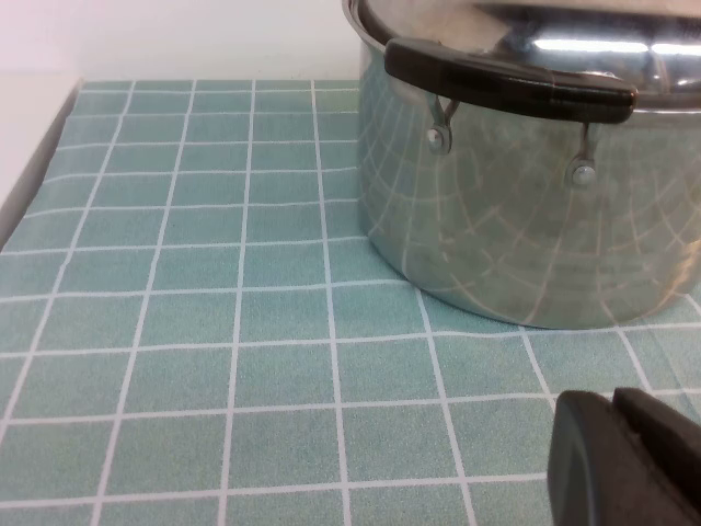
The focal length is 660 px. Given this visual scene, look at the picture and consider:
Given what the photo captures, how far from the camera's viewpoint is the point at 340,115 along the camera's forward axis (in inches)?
21.32

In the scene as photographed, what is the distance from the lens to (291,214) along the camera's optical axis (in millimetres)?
433

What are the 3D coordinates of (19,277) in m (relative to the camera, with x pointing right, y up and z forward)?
(-0.186, -0.003, 0.380)

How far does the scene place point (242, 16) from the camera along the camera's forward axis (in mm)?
561

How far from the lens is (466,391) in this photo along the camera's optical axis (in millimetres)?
321

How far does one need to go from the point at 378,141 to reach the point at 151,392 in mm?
169

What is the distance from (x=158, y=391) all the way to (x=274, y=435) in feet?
0.205

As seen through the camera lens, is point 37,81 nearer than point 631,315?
No

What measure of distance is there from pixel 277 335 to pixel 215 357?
3.4 cm

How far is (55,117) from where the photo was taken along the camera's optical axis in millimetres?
526

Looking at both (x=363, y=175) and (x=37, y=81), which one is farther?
(x=37, y=81)

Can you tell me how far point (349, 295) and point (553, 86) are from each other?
7.26 inches

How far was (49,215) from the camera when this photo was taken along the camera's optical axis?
42.8 cm

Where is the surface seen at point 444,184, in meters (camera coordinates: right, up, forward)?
(0.047, 0.042, 0.316)

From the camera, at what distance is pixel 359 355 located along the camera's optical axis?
33.8 cm

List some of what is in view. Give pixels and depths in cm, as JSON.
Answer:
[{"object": "pot", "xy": [526, 209], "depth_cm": 30.2}]

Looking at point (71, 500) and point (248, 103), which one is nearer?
point (71, 500)

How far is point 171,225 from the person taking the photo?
422 mm
